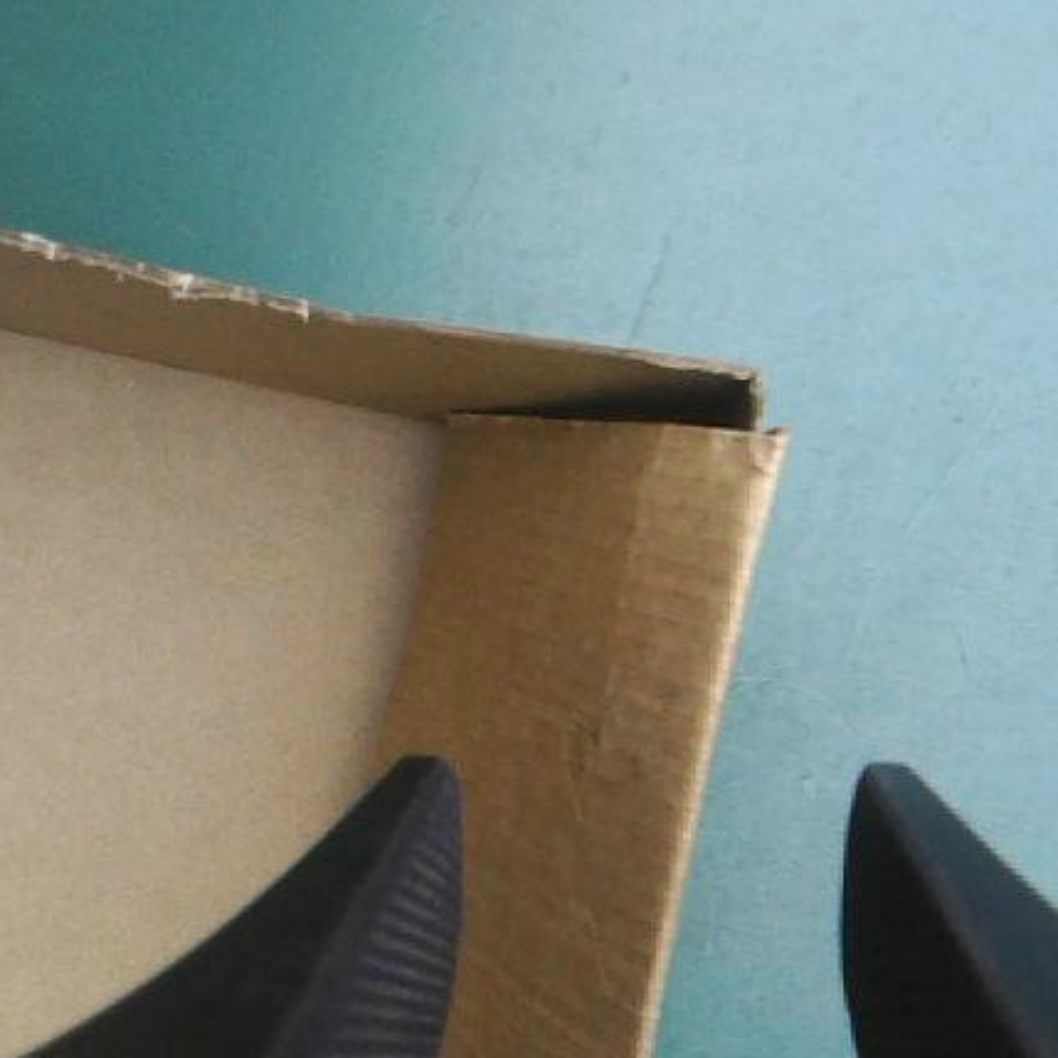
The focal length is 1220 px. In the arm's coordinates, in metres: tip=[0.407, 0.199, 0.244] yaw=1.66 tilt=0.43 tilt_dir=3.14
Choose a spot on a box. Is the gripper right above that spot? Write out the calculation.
Box: pixel (595, 632)
Going straight down, the gripper lands at: (629, 764)
Gap right in the picture ≈ -0.005 m
Gap up in the picture ≈ 0.020 m
Picture right, in the arm's axes = (cos(yaw), sin(yaw)) = (cos(1.66), sin(1.66)) = (-0.089, 0.996)
Picture up, in the arm's axes = (-sin(yaw), cos(yaw)) = (-0.996, -0.089)
Move = gap right × picture right + gap up × picture up = -0.005 × (-0.089, 0.996) + 0.020 × (-0.996, -0.089) = (-0.019, -0.007) m
Target = tip + move = (0.407, 0.199) + (-0.019, -0.007) = (0.388, 0.192) m
Distance to move = √((-0.019)² + (-0.007)²) = 0.02025 m
Lined up (within 0.02 m)? 0.02025 ≥ 0.02, so no
